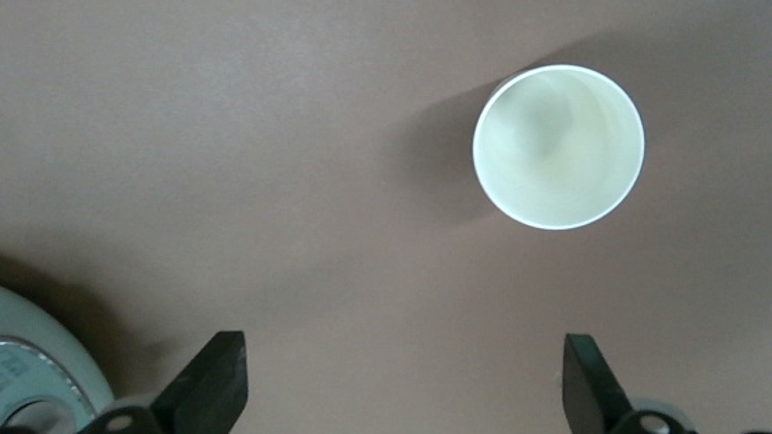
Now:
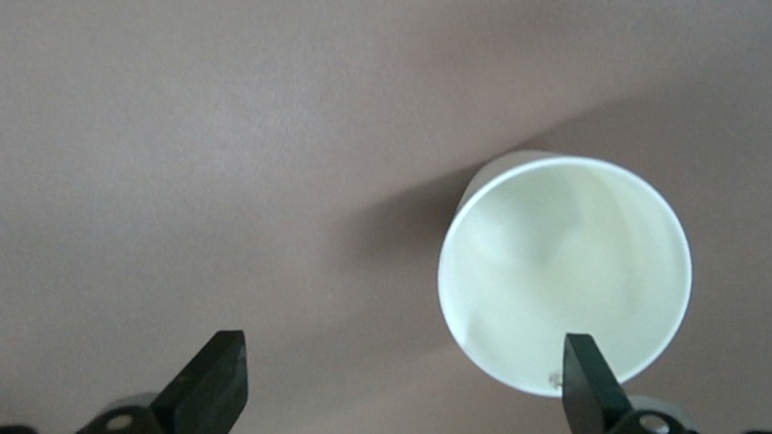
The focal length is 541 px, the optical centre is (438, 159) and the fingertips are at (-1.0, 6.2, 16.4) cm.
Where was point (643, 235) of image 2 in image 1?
[616, 126]
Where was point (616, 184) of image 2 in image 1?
[597, 87]
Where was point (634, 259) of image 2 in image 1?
[610, 145]
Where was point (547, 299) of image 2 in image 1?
[550, 180]
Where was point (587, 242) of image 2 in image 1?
[578, 139]
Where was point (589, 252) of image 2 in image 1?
[578, 147]
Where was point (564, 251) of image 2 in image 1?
[561, 146]
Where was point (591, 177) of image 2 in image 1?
[579, 83]
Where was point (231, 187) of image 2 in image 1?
[309, 99]
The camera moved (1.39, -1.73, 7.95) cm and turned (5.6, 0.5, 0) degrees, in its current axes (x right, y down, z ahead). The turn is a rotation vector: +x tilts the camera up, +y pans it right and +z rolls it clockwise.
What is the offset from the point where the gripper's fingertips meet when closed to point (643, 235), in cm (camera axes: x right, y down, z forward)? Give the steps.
In image 1: (616, 126)
Lens distortion: small
With the camera's turn undone = (616, 126) rotated by (-5.6, -0.5, 0) degrees = (611, 179)
Disparity in y = 179 - 235 = -56 px
Pixels from centre = 179 - 159 = 20 px
Depth = (focal length * move down - pixels from centre * move ahead) / disparity = (541 * (-1.73) - 20 * 7.95) / (-56) = (-935.93 - 159) / (-56) = -1094.93 / (-56) = 19.6 cm
Right of the camera = (x - centre x) * depth / focal length = (643 - 438) * 19.6 / 541 = 7.4 cm
Down from the camera = (y - centre y) * depth / focal length = (235 - 159) * 19.6 / 541 = 2.8 cm
From the fingertips = (right, down, depth) - fingertips = (7.4, 2.8, 19.6) - (-1.0, 6.2, 16.4) = (8.4, -3.4, 3.2) cm
Between the fingers? no
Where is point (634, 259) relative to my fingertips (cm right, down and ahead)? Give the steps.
In image 1: (610, 145)
Lens distortion: small
With the camera's turn undone = (610, 145) rotated by (-5.6, -0.5, 0) degrees = (605, 198)
Disparity in y = 198 - 259 = -61 px
Pixels from centre = 198 - 159 = 39 px
Depth = (focal length * move down - pixels from centre * move ahead) / disparity = (541 * (-1.73) - 39 * 7.95) / (-61) = (-935.93 - 310.05) / (-61) = -1245.98 / (-61) = 20.4 cm
Right of the camera = (x - centre x) * depth / focal length = (634 - 438) * 20.4 / 541 = 7.4 cm
Down from the camera = (y - centre y) * depth / focal length = (259 - 159) * 20.4 / 541 = 3.8 cm
From the fingertips = (right, down, depth) - fingertips = (7.4, 3.8, 20.4) - (-1.0, 6.2, 16.4) = (8.4, -2.4, 4.0) cm
Between the fingers? no
